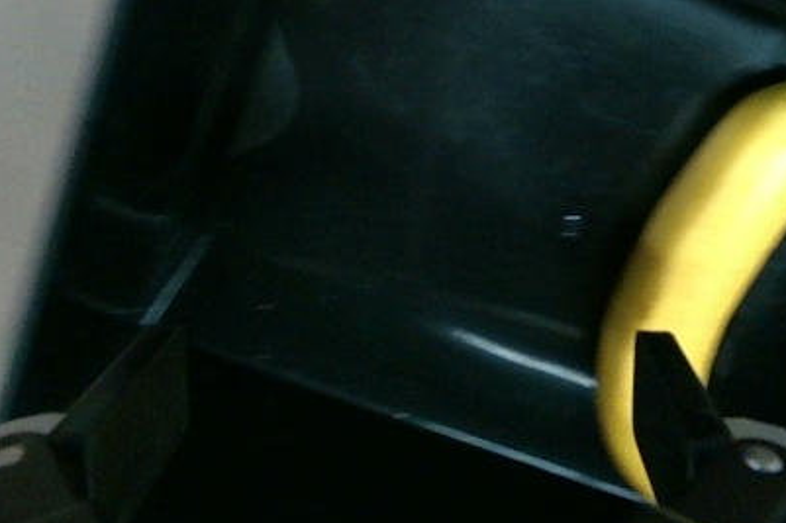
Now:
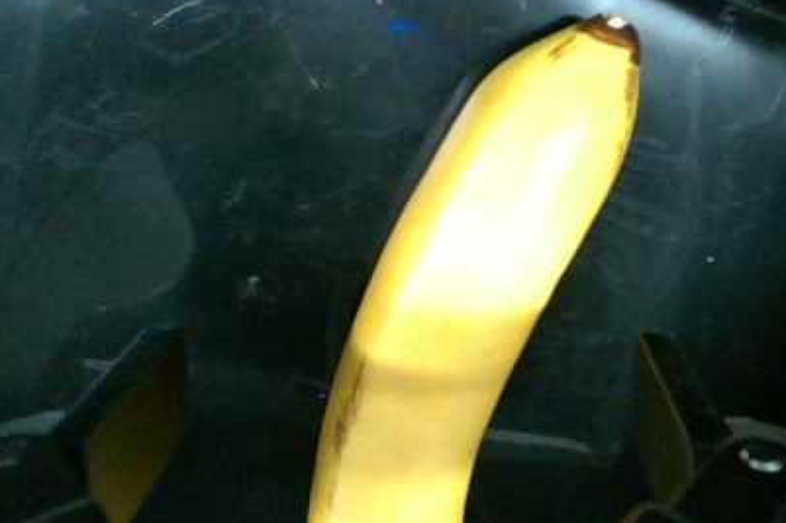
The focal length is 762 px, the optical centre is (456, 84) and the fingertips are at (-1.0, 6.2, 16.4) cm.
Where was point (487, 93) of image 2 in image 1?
[741, 120]
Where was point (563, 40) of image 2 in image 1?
out of view
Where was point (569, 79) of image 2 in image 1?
out of view
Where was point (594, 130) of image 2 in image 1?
out of view
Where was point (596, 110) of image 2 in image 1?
out of view
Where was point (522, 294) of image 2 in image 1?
[762, 237]
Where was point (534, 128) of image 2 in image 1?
[776, 145]
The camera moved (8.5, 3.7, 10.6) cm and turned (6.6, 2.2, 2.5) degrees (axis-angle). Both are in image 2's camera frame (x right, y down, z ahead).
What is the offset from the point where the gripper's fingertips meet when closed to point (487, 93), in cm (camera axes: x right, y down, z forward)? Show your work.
In image 1: (741, 120)
Lens distortion: small
Corrected for the turn = (741, 120) rotated by (-6.6, -2.2, -2.5) degrees = (714, 196)
Parallax in x = 714 - 487 = 227 px
Pixels from centre = 714 - 456 = 258 px
Depth = (focal length * move right - pixels from centre * move ahead) / parallax = (762 * 8.5 - 258 * 10.6) / 227 = (6477 - 2734.8) / 227 = 3742.2 / 227 = 16.5 cm
Right of the camera = (x - centre x) * depth / focal length = (487 - 456) * 16.5 / 762 = 0.7 cm
Down from the camera = (y - centre y) * depth / focal length = (93 - 84) * 16.5 / 762 = 0.2 cm
From the fingertips = (right, down, depth) - fingertips = (0.7, 0.2, 16.5) - (-1.0, 6.2, 16.4) = (1.7, -6.0, 0.1) cm
If I closed now, would that point be between the fingertips? no
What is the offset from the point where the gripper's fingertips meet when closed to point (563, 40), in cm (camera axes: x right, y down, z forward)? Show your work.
In image 1: out of view, so can't triangulate
Estimated depth ≈ 15.9 cm
Right of the camera = (x - centre x) * depth / focal length = (563 - 456) * 15.9 / 762 = 2.2 cm
Down from the camera = (y - centre y) * depth / focal length = (40 - 84) * 15.9 / 762 = -0.9 cm
From the fingertips = (right, down, depth) - fingertips = (2.2, -0.9, 15.9) - (-1.0, 6.2, 16.4) = (3.2, -7.1, -0.5) cm
If I closed now, would that point be between the fingertips? no
